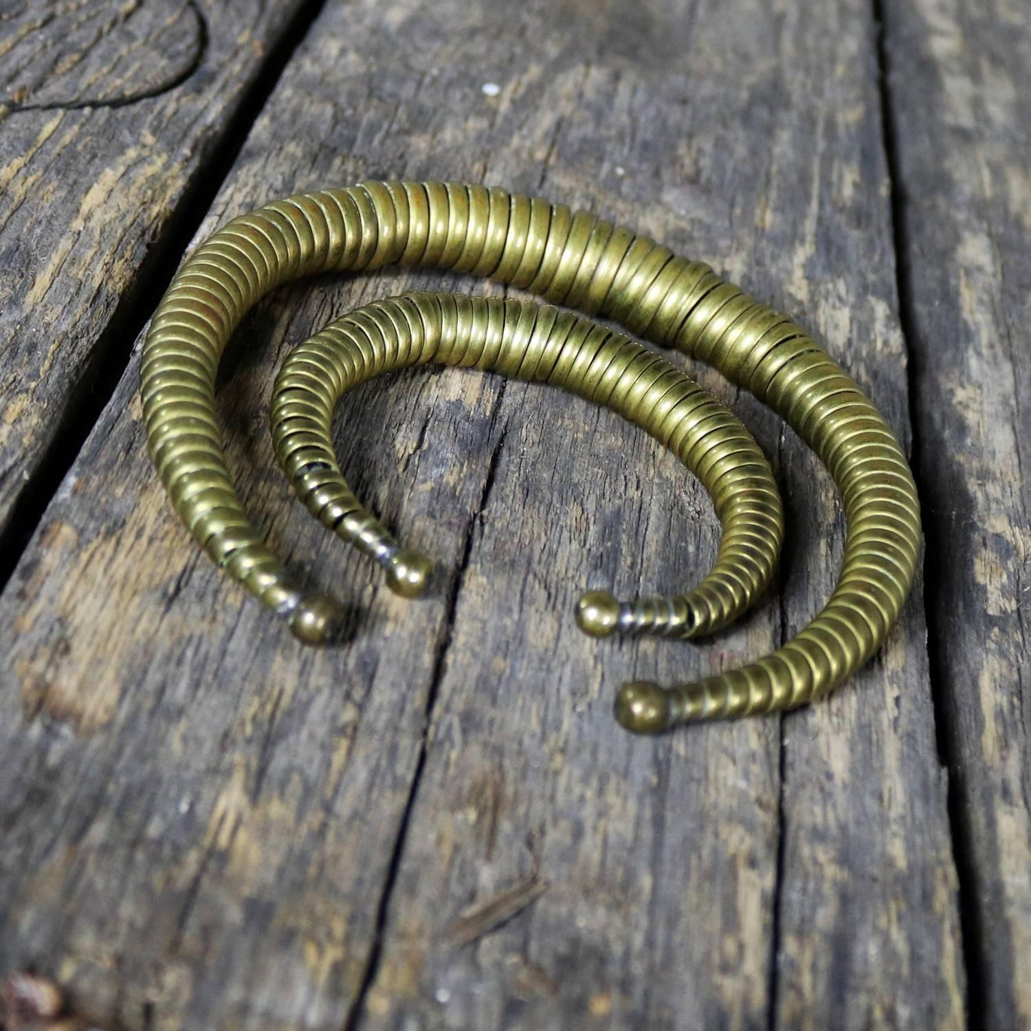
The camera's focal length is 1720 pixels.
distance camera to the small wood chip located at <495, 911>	14.5cm
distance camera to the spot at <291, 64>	21.5cm
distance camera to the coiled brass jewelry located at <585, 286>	18.8cm
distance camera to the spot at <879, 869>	15.4cm
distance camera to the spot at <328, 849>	14.6cm
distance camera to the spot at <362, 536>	15.8cm
